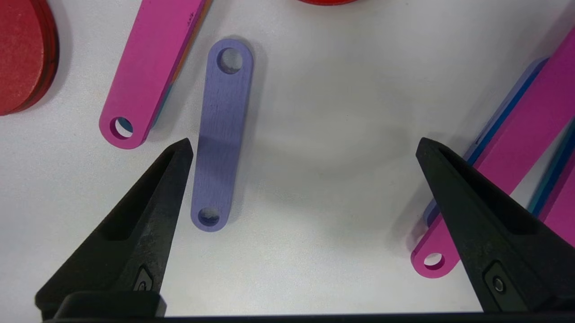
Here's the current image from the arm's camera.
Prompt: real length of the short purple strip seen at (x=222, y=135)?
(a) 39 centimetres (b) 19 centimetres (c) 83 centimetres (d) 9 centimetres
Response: (d) 9 centimetres

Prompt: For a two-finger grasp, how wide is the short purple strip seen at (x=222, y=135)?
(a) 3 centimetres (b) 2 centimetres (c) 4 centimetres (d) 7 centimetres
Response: (b) 2 centimetres

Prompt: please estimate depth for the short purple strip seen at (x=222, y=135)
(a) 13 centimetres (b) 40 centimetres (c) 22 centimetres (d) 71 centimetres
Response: (a) 13 centimetres

